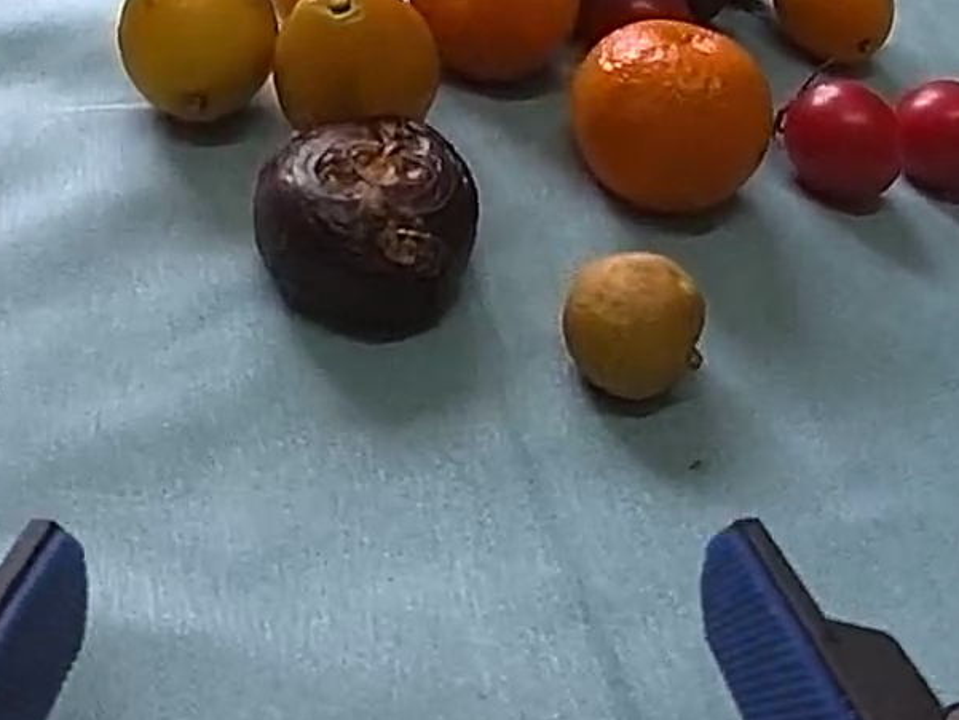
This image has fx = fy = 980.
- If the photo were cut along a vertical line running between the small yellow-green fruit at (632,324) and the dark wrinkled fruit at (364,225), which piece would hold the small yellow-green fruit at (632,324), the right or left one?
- right
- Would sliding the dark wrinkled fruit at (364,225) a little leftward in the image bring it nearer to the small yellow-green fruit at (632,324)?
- no
